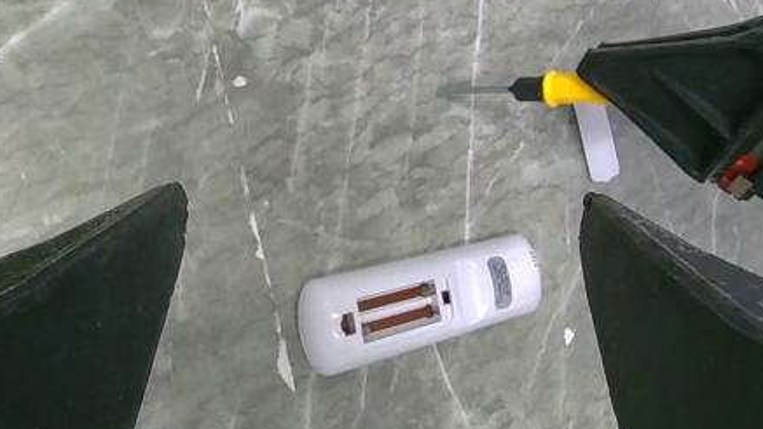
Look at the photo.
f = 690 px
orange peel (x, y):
Not found.
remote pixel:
419,304
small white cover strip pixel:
599,138
